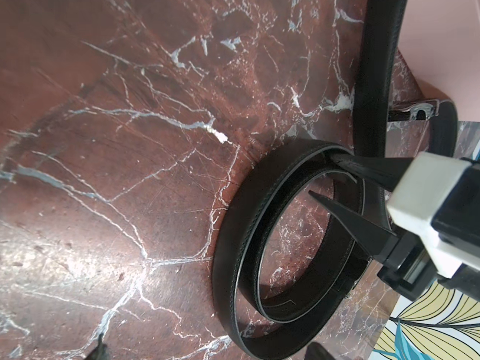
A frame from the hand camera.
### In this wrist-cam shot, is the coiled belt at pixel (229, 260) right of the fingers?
Yes.

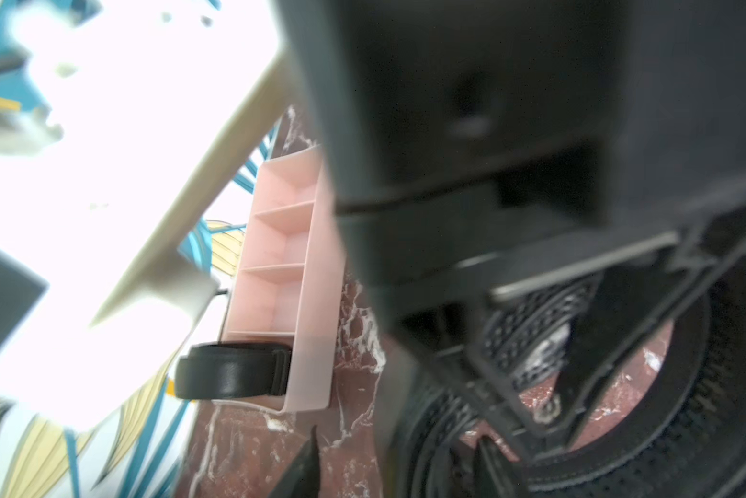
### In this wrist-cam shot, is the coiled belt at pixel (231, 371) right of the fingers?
No.

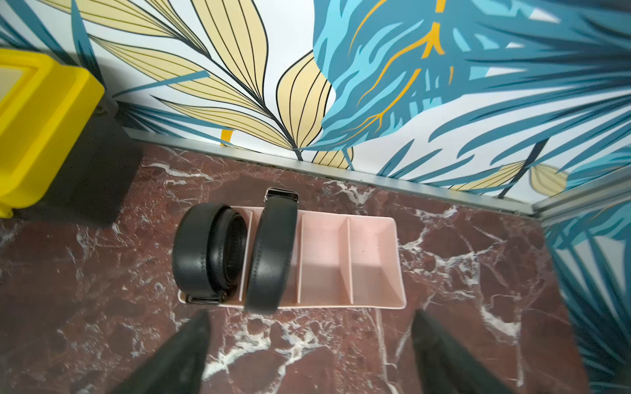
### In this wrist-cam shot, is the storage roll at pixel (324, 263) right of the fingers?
Yes.

